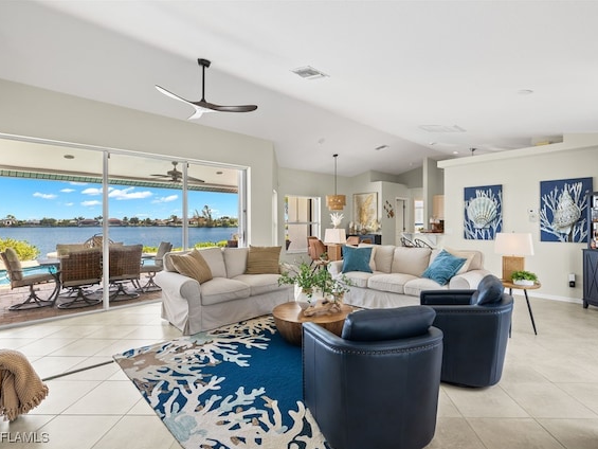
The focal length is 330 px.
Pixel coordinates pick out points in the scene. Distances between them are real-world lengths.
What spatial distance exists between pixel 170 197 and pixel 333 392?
474 centimetres

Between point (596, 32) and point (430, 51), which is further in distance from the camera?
point (430, 51)

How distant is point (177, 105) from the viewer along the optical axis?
5120 mm

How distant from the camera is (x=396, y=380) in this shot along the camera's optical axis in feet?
5.62

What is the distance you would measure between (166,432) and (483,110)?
4.95 meters

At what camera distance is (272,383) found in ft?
8.76

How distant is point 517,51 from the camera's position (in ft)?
8.91

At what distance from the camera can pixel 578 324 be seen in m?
4.00

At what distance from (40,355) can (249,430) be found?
2559 mm

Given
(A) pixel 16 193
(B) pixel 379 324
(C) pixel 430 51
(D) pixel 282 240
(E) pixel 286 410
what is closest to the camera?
(B) pixel 379 324

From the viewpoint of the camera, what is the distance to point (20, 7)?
3143mm

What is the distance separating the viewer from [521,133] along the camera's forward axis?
5487 millimetres

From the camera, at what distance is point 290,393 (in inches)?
99.0

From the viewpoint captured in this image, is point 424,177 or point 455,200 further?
point 424,177

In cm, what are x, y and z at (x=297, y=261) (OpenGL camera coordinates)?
(-1, -105, -963)

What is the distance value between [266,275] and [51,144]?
3.29 metres

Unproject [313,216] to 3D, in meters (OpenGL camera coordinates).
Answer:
(0.47, 0.24, -10.29)

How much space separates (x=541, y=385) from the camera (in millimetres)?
2539

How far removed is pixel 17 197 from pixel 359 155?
7166 millimetres

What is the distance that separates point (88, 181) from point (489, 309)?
5184 mm

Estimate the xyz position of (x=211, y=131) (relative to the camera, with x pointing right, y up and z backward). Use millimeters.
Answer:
(-1540, 1635, -5971)

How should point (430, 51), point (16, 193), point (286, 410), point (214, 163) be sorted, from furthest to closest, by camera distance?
point (214, 163), point (16, 193), point (430, 51), point (286, 410)

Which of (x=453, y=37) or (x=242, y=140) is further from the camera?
(x=242, y=140)
